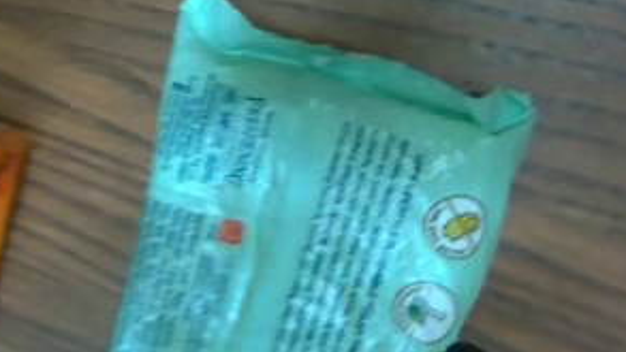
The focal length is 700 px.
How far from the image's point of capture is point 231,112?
14.4 centimetres

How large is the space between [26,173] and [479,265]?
0.368 feet

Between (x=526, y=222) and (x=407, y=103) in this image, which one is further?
(x=526, y=222)

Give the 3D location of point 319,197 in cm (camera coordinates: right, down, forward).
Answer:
(0.1, 0.4, 14.5)

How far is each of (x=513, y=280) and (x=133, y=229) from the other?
0.091m

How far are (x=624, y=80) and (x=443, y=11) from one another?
0.041 m

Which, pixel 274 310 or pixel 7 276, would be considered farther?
pixel 7 276

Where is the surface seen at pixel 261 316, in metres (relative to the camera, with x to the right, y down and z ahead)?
(-0.012, 0.030, 0.153)

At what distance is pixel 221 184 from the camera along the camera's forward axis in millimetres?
147

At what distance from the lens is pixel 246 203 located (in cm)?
14.8

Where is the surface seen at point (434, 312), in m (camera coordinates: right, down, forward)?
(0.023, 0.027, 0.147)

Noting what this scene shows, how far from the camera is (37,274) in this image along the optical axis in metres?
0.177

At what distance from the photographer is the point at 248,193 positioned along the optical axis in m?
0.147

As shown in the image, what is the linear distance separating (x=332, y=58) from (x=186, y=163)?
3.8cm

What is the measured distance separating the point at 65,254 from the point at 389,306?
0.085m

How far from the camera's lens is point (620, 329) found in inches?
6.59

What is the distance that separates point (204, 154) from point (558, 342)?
9.1 centimetres

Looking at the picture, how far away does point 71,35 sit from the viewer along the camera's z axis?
6.60 inches

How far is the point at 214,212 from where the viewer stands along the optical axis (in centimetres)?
14.8

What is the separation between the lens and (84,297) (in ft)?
0.581
